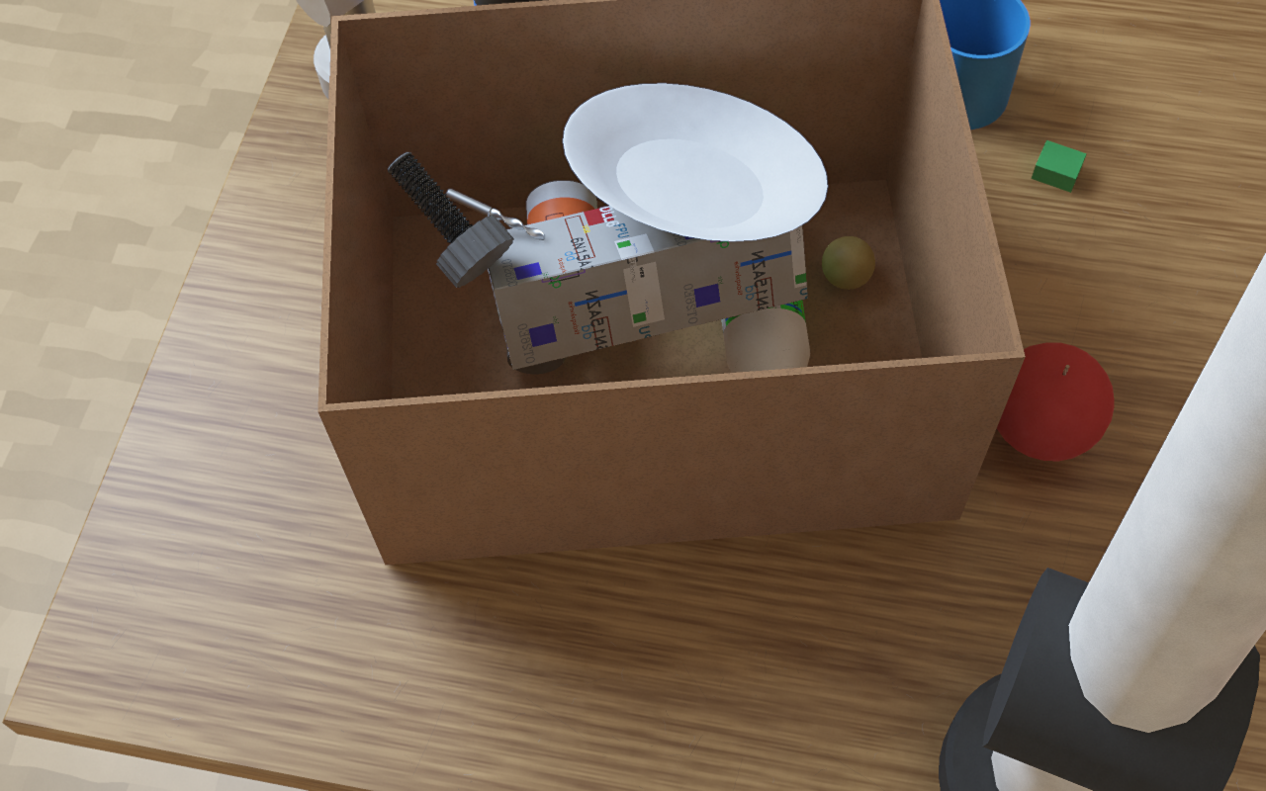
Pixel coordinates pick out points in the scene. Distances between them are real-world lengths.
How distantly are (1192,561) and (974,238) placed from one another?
324 millimetres

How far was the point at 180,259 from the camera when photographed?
6.463 feet

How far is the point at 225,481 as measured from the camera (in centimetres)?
105.3

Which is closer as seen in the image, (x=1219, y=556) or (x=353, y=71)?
(x=1219, y=556)

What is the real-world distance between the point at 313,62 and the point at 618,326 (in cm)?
44.7

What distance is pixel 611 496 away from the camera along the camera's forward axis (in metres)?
0.951

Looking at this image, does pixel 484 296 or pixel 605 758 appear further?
pixel 484 296

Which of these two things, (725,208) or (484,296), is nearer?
(725,208)

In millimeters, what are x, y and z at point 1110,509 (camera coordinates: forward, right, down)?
(1025, 332, 80)

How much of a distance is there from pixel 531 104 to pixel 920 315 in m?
0.322

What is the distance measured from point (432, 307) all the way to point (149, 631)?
12.22 inches

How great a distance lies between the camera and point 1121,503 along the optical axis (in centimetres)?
102.7

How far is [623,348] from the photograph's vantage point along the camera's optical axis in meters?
1.096

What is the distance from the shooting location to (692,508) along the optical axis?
0.976 metres

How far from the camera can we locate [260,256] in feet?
3.770

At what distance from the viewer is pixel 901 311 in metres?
1.106

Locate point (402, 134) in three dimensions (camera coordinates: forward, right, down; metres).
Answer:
(1.077, -0.169, -0.191)
